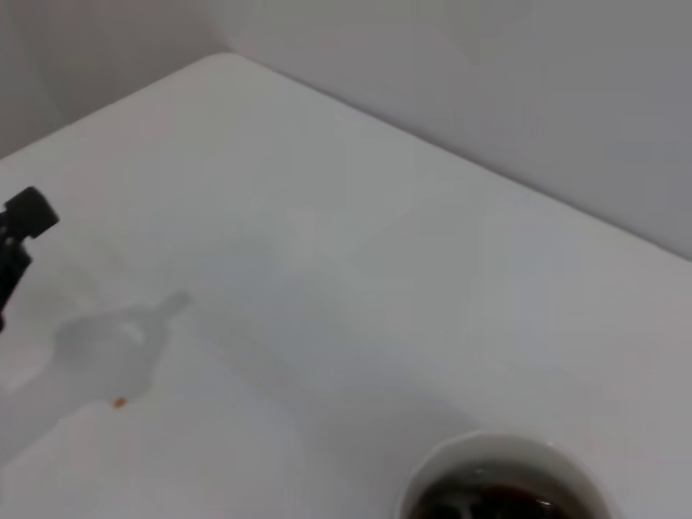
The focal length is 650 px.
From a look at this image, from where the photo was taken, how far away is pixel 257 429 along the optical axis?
361mm

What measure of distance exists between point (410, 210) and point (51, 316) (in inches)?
10.08

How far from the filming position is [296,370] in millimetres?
386

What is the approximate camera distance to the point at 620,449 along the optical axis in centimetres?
33.0

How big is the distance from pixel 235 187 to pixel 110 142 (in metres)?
0.147

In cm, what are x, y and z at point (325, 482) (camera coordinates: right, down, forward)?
(-1.4, 11.3, 33.4)

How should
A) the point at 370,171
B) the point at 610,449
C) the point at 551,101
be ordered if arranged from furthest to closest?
the point at 370,171
the point at 551,101
the point at 610,449

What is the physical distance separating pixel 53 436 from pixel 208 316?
0.111 metres

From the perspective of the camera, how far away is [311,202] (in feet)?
1.619

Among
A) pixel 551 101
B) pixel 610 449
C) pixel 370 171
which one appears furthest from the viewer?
pixel 370 171

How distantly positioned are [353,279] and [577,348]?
0.146 m

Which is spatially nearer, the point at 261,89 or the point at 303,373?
the point at 303,373

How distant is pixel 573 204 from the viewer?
457 mm

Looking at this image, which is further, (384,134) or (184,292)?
(384,134)

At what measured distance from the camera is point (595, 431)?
1.109ft

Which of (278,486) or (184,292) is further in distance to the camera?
(184,292)

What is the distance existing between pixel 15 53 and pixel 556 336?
0.883 meters

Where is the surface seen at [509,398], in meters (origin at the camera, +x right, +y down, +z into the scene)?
(0.085, 0.075, 0.357)

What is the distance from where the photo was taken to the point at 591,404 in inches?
13.72

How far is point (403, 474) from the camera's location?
333mm

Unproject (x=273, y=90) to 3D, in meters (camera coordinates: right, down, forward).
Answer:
(-0.076, -0.161, 0.617)

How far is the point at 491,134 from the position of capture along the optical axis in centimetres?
47.1

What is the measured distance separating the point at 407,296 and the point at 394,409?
82 millimetres
